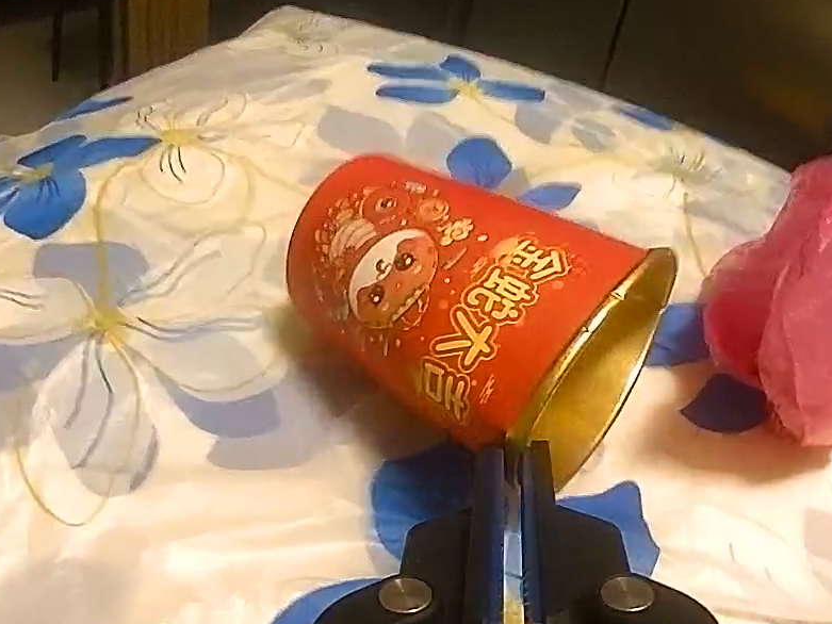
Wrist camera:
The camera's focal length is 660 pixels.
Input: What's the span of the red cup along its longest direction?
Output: Best guess, 9.7 cm.
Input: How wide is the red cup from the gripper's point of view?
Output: Looks like 5.3 cm.
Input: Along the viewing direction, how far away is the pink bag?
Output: 15.3 cm from the camera.
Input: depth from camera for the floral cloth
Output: The floral cloth sits about 12.2 cm away.
